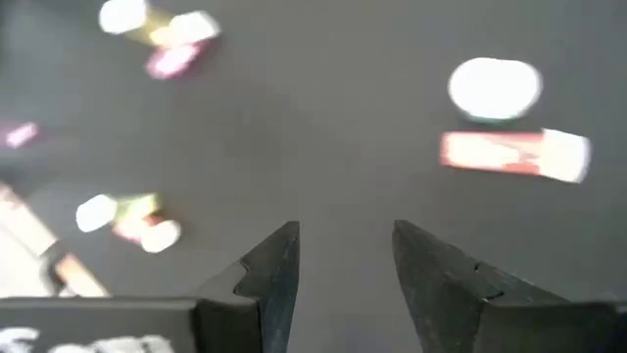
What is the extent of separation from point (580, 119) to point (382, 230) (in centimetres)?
14.2

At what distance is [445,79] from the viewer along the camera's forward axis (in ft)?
0.723

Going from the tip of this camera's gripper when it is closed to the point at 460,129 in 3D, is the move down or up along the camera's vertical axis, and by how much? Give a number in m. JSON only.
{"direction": "up", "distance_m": 0.052}

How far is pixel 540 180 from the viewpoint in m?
0.198

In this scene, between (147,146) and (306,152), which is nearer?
(306,152)

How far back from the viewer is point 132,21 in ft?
0.892

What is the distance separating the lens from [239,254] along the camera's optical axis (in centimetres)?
30.4

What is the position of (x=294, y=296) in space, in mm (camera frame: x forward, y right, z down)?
(91, -6, 34)

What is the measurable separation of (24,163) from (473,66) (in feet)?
2.001

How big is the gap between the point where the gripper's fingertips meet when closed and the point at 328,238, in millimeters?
157

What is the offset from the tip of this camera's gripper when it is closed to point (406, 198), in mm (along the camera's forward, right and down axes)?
(126, 57, -4)

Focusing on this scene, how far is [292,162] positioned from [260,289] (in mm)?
218

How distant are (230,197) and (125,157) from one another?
16.2cm

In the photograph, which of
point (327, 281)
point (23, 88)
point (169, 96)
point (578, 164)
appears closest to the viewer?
point (578, 164)

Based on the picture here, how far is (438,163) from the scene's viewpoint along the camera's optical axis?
0.224 metres

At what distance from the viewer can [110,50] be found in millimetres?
377

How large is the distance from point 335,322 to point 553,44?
24.9 centimetres

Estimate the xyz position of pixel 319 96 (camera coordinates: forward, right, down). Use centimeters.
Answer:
(26.2, 0.4, -6.7)

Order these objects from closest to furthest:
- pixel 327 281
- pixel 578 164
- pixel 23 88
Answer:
pixel 578 164, pixel 327 281, pixel 23 88

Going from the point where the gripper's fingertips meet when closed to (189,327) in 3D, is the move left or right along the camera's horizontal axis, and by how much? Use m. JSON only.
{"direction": "left", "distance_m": 0.024}

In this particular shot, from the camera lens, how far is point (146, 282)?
0.364 m

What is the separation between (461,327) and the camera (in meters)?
0.065

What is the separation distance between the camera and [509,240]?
207 mm

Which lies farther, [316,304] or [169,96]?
[169,96]

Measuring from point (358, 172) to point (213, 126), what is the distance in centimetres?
15.5

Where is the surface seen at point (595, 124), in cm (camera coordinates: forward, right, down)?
(18.6, 16.6, -3.2)
